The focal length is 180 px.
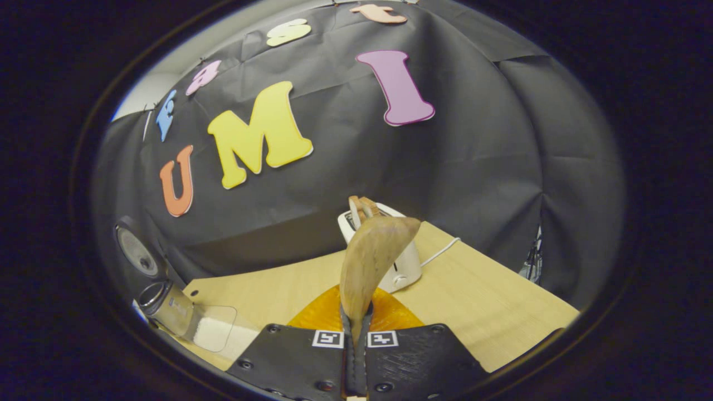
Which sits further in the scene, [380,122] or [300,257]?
[300,257]

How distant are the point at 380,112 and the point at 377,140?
9.1cm

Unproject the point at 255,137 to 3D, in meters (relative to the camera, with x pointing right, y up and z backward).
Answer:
(-0.297, 0.275, -0.451)

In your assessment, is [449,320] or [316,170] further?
[316,170]

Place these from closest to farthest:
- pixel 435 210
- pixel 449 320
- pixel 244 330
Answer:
pixel 449 320, pixel 244 330, pixel 435 210

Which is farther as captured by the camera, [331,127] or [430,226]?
[430,226]

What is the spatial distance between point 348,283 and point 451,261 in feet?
1.276

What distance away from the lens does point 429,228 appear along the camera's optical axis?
574 mm

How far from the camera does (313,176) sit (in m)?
0.490

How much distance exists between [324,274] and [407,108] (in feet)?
1.911

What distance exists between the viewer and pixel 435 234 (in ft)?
1.739

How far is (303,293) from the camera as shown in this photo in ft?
1.402

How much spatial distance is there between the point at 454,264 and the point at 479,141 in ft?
1.403

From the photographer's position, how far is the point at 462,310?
9.60 inches

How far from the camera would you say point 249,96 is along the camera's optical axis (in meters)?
0.405

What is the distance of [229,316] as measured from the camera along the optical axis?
35.5 centimetres

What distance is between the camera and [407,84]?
0.379 m

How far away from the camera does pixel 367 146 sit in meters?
0.461

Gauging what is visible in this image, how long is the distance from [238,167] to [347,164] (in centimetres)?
35.6

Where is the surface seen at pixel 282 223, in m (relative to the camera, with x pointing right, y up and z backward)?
(-0.220, -0.020, -0.539)

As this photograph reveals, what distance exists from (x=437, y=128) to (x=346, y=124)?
10.44 inches

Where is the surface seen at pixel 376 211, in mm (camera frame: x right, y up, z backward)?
(51, 15, -396)

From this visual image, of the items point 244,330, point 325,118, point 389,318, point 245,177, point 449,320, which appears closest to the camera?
point 389,318
